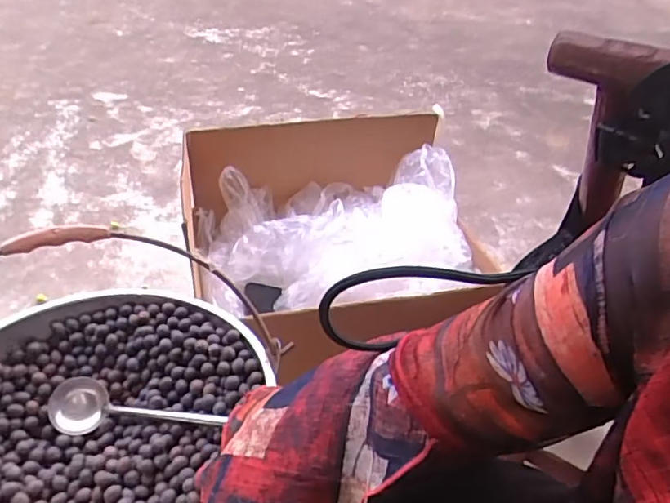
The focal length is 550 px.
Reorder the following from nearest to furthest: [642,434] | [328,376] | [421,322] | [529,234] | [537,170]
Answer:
[642,434], [328,376], [421,322], [529,234], [537,170]

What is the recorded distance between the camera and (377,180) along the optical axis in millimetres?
1054

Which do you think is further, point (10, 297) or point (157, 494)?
point (10, 297)

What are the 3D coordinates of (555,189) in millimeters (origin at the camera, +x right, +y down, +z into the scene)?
(635, -180, 1588)

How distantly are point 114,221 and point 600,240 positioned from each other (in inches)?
47.73

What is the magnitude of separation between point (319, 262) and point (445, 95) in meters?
1.474

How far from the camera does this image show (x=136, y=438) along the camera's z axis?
54.1cm

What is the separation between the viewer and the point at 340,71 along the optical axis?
7.606 ft

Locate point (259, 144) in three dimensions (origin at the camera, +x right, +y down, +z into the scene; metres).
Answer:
(-0.128, -0.181, 0.936)

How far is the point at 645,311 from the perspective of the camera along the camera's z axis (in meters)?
0.215

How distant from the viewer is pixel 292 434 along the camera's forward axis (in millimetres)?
312

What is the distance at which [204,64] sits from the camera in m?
2.354

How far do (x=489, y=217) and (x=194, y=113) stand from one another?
1081mm

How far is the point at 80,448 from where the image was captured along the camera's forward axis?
549 mm

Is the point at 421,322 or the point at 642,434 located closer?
the point at 642,434

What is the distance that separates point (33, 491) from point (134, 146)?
1.326 m

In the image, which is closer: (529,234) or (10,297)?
(10,297)

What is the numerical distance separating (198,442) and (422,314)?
398mm

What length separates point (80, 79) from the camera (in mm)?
2115

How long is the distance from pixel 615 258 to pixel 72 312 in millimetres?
567

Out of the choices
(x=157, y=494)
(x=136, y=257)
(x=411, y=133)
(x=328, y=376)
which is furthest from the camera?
(x=136, y=257)

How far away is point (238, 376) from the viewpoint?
55.1cm

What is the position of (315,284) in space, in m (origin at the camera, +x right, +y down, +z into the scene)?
(-0.029, 0.050, 0.829)
